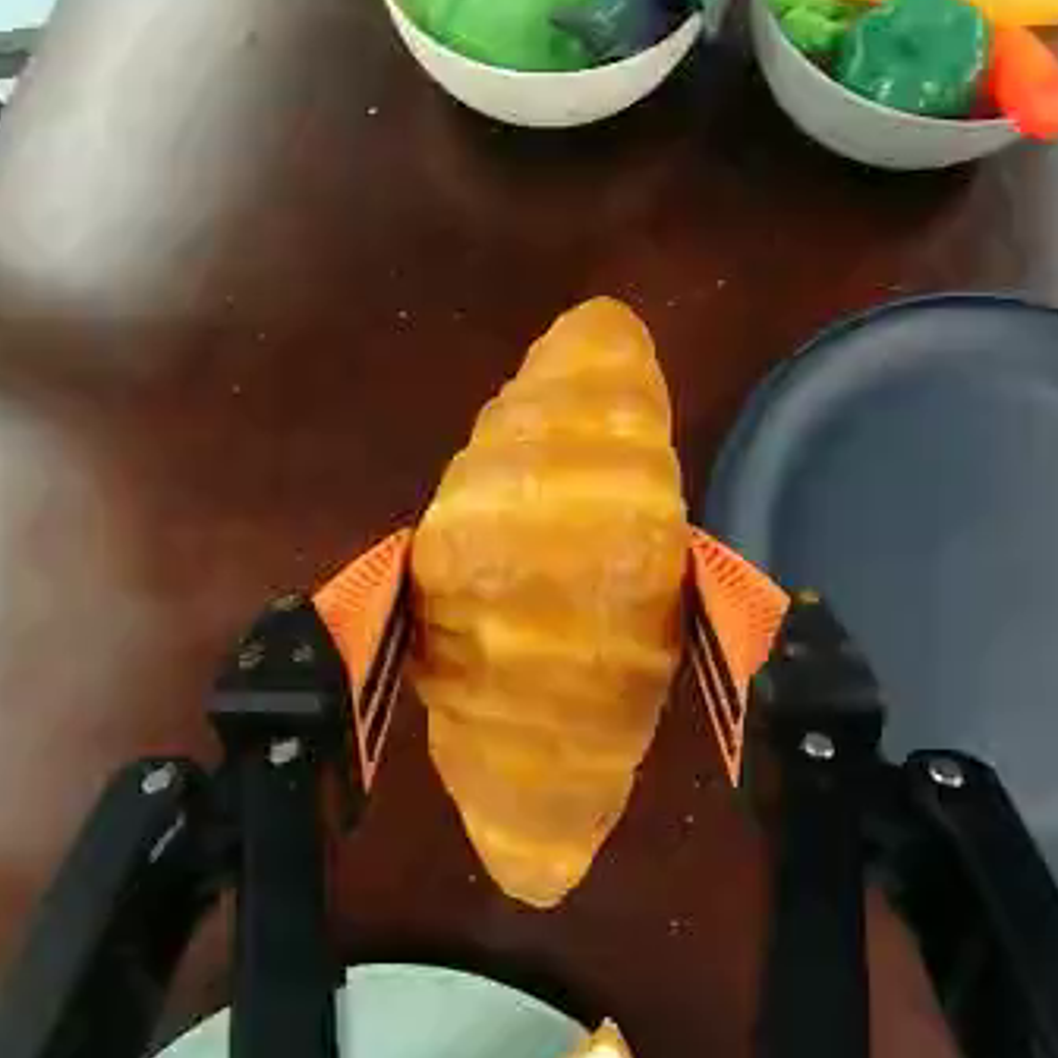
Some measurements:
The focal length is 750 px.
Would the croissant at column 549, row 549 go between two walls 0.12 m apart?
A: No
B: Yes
B: Yes
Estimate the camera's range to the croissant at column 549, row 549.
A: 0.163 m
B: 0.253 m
A: 0.163 m
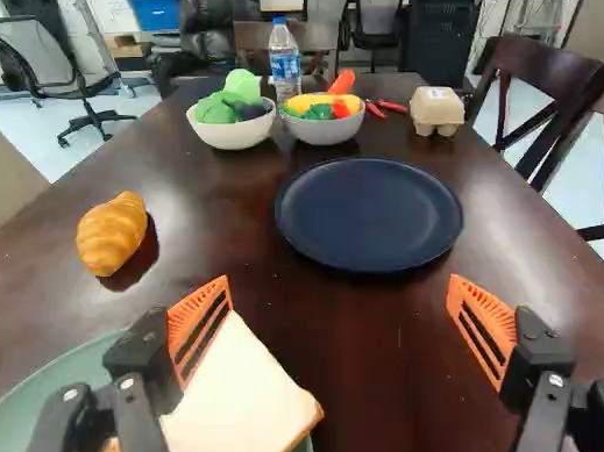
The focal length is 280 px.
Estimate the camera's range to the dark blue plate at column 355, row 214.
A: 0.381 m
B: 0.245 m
A: 0.381 m
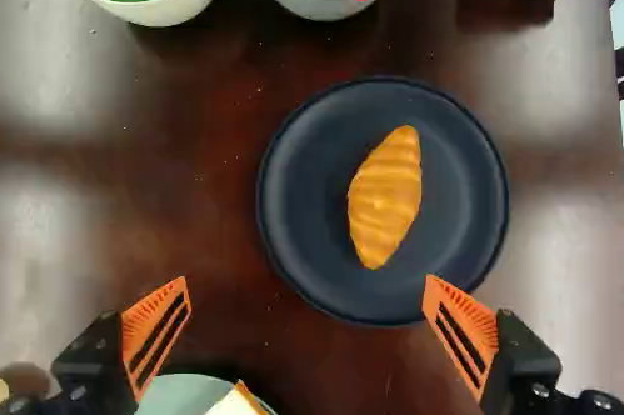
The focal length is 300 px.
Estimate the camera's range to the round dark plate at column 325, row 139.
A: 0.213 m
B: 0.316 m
B: 0.316 m
